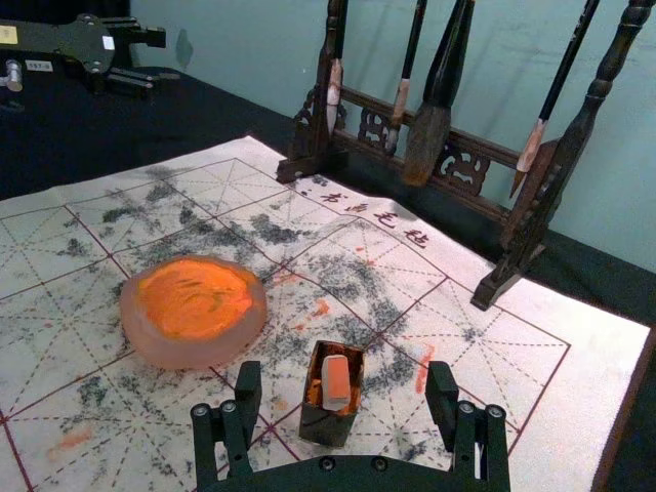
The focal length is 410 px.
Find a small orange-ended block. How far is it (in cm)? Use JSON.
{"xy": [335, 388], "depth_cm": 18.1}
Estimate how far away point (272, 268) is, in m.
0.329
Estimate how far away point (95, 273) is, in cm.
30.7
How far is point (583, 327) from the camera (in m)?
0.301
